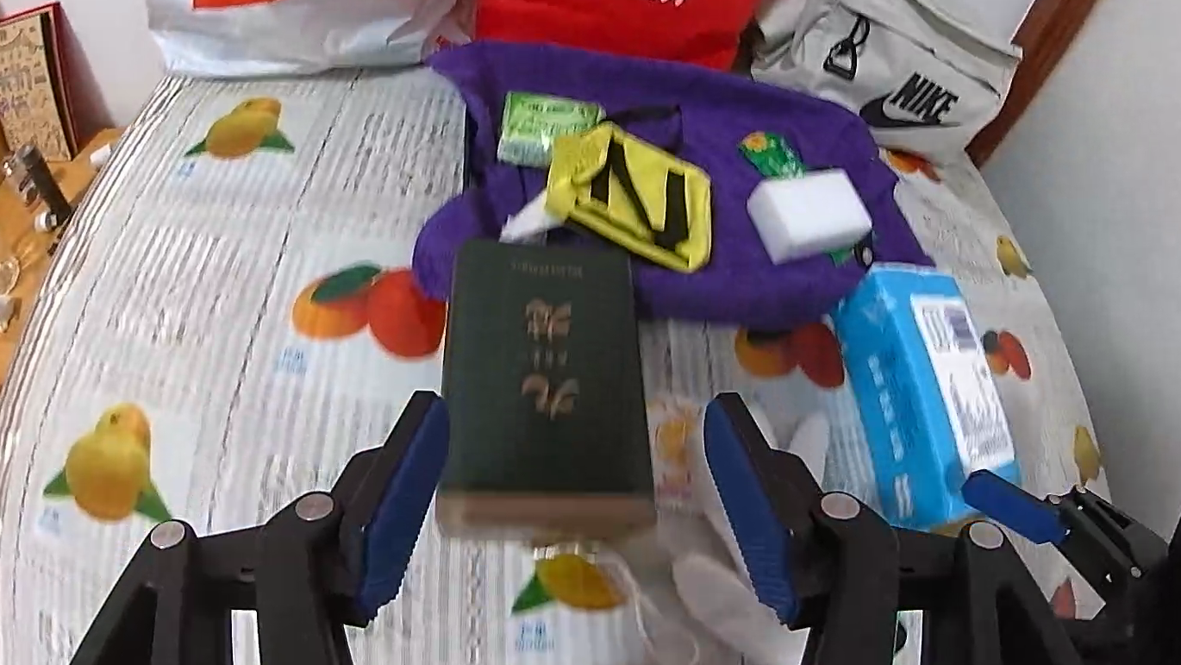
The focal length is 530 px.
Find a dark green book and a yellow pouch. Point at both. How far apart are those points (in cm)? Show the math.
Dark green book: pixel (549, 456), depth ≈ 17.7 cm
Yellow pouch: pixel (611, 184), depth ≈ 29.5 cm
Offset across the image ≈ 11.6 cm
Depth offset = 29.5 − 17.7 = 11.8 cm
Distance = √(offset across the image² + depth offset²) = √(11.6² + 11.8²) = 16.5 cm
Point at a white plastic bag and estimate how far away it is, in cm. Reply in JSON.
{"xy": [855, 35], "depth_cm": 40.0}
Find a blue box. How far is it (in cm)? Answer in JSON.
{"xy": [927, 398], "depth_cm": 23.5}
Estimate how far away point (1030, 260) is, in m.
0.554
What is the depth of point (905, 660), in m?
0.193
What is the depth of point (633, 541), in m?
0.221
